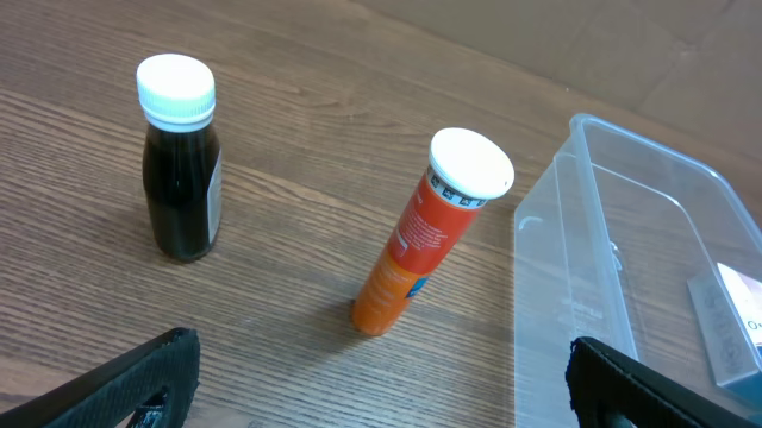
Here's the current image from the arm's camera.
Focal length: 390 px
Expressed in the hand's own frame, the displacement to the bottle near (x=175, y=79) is 3 inches to the left, 2 inches up and 4 inches forward.
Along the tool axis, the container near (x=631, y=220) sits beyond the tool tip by 10 inches.
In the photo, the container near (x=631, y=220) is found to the right of the gripper.
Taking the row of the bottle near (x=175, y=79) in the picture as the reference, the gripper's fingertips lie below it.
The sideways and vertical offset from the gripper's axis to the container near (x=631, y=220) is 9 inches to the right and 3 inches down.
